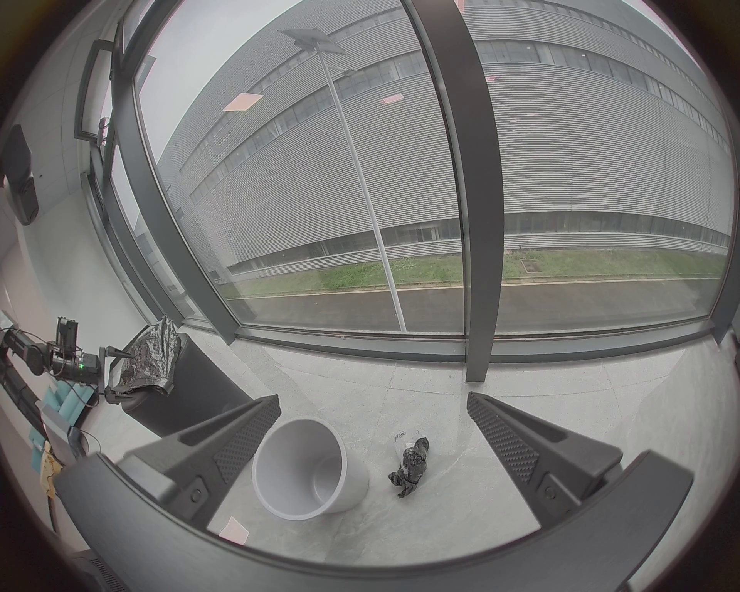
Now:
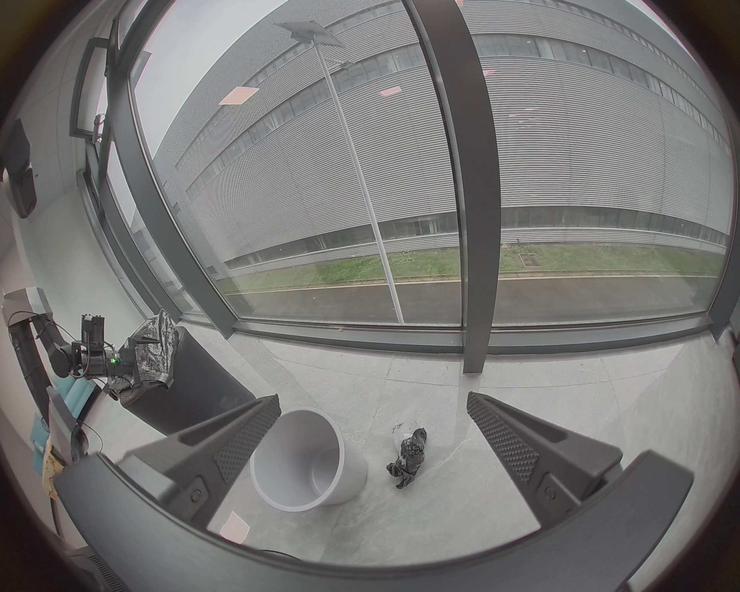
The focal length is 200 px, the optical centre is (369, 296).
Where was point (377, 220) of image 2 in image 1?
[379, 226]
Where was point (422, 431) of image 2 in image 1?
[424, 441]
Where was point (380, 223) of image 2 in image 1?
[383, 230]
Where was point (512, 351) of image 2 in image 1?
[515, 358]
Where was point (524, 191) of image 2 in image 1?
[526, 197]
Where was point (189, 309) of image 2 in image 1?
[192, 314]
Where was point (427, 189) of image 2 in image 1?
[429, 195]
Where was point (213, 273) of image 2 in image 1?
[215, 277]
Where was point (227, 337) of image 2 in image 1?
[229, 343]
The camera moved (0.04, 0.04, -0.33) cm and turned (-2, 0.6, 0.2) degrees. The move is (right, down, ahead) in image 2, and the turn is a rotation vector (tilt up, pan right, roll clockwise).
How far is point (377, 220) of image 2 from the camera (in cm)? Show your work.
Match in image 1: (379, 226)
Lens distortion: small
With the camera's turn undone = (379, 226) rotated by (2, -0.6, -0.2) degrees = (377, 218)
Disparity in y = 218 - 220 = -2 px, too small to triangulate
Depth by eye ≈ 56.1 cm
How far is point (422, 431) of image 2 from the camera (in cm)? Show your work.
Match in image 1: (424, 441)
Lens distortion: too large to triangulate
Depth by eye ≈ 47.4 cm
